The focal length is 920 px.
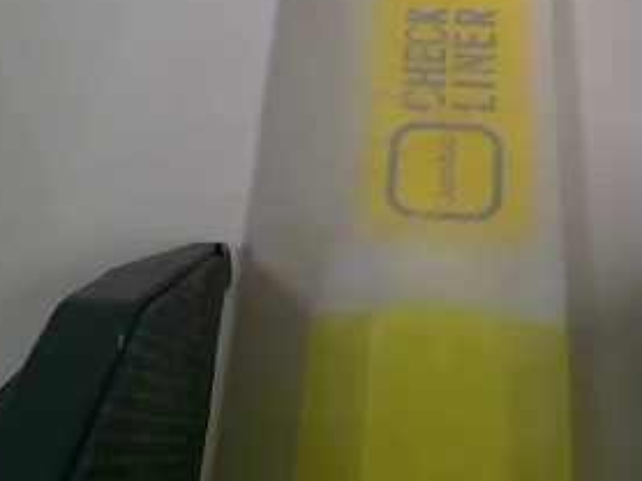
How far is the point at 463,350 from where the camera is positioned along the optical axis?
0.08 metres

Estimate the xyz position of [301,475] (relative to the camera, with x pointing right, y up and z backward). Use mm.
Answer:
(-2, -21, -84)

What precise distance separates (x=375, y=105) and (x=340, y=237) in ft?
0.05

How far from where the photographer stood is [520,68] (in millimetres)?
96

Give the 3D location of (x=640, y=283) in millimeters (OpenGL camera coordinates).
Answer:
(37, -5, -103)

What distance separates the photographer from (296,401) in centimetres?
10.2

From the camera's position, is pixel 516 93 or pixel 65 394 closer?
pixel 65 394

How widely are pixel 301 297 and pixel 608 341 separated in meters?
0.04

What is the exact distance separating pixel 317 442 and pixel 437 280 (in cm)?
1.9

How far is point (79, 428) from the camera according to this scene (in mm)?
64

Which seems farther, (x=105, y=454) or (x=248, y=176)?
(x=248, y=176)

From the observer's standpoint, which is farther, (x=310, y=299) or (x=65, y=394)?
(x=310, y=299)

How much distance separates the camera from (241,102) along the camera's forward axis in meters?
0.11

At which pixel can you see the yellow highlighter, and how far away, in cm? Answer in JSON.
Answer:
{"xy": [433, 297], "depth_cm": 8.6}

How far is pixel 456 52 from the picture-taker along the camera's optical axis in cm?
9.8

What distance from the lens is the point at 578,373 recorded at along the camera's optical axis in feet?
0.33

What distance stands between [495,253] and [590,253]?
0.075ft

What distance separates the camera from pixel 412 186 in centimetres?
9.1
